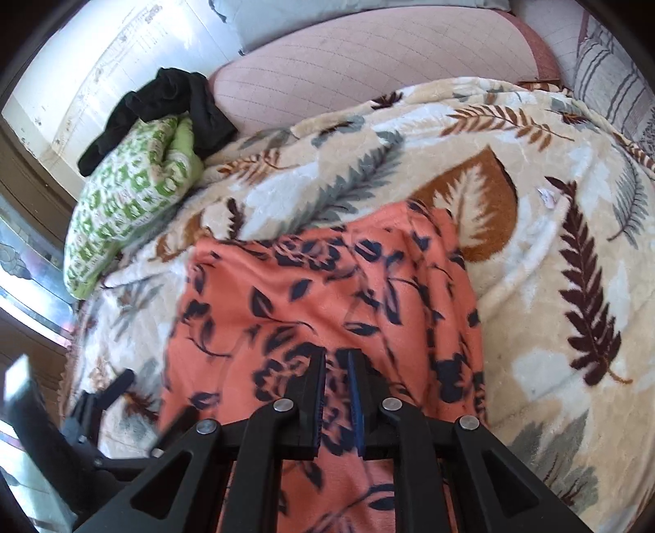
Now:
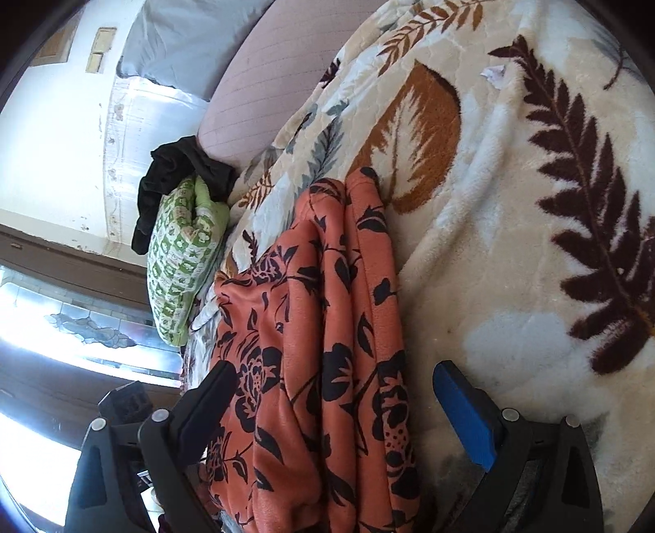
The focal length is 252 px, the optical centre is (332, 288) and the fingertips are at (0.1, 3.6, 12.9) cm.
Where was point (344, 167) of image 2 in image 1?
[398, 193]
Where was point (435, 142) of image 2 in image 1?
[496, 219]
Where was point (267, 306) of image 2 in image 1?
[310, 296]
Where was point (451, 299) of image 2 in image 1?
[502, 335]
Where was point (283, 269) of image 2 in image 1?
[348, 264]
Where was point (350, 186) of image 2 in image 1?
[438, 220]
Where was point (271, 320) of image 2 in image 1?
[336, 315]
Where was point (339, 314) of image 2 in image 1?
[455, 329]
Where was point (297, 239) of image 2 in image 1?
[399, 244]
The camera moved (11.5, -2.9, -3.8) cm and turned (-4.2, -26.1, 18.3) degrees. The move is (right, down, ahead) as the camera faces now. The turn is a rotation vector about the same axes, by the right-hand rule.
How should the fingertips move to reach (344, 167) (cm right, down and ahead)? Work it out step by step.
In image 1: (398, 193)
Lens distortion: small
Without the rotation = (398, 193) rotated by (4.2, 26.1, -18.3) degrees = (501, 103)
Shift in x = 501 − 344 = 157 px
Pixels from centre = 501 − 332 = 169 px
Depth = (focal length × move right − pixels from centre × move ahead) ÷ shift = (252 × 11.5 − 169 × (-3.8)) ÷ 157 = (2898 − (-642.2)) ÷ 157 = 3540.2 ÷ 157 = 22.5 cm
Right of the camera ≈ 1.2 cm
Down from the camera ≈ -11.8 cm
Offset = (right, down, depth) − fingertips = (1.2, -11.8, 22.5) − (0.1, 3.6, 12.9) = (1.1, -15.4, 9.6) cm
If I closed now, would that point be between the fingertips? no
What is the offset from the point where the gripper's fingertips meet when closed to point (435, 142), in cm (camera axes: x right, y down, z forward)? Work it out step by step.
In image 1: (496, 219)
Lens distortion: too large to triangulate
Depth ≈ 13.9 cm
Right of the camera ≈ 7.0 cm
Down from the camera ≈ -9.9 cm
Offset = (right, down, depth) − fingertips = (7.0, -9.9, 13.9) − (0.1, 3.6, 12.9) = (6.9, -13.5, 1.0) cm
If I closed now, would that point be between the fingertips? no
